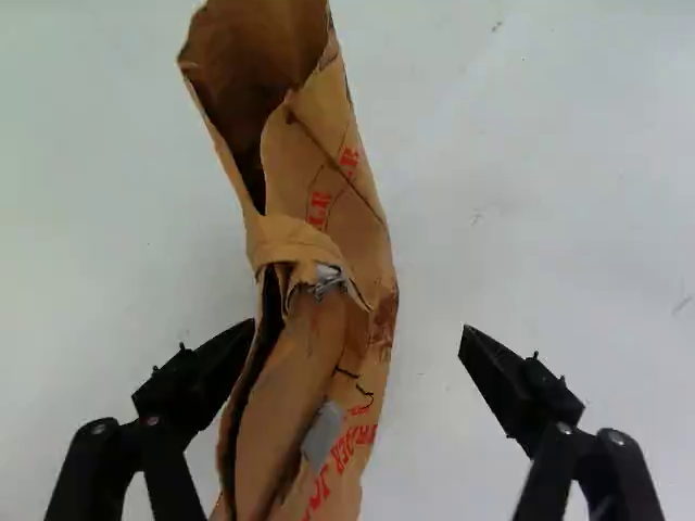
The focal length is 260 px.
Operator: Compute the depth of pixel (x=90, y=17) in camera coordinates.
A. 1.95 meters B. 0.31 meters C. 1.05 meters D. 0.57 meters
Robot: D
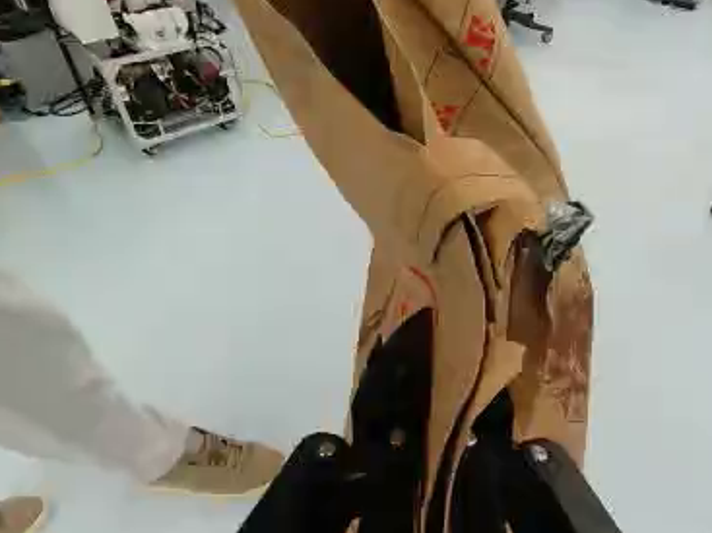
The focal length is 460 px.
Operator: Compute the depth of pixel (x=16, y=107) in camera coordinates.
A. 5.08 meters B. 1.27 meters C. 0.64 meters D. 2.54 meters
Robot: D
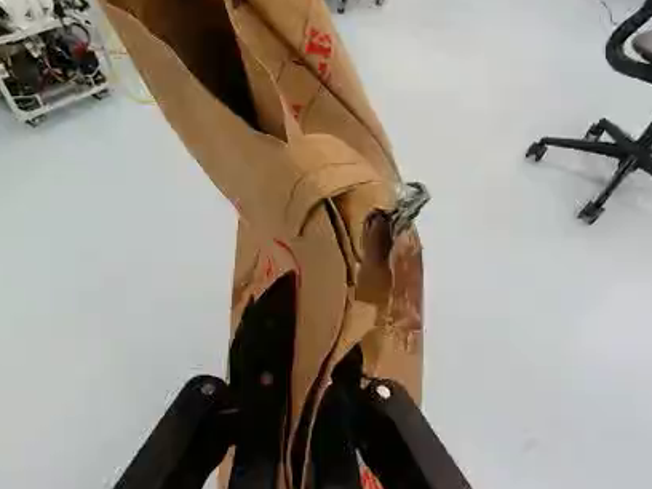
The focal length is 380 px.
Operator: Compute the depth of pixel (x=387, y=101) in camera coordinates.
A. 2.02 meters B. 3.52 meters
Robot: A
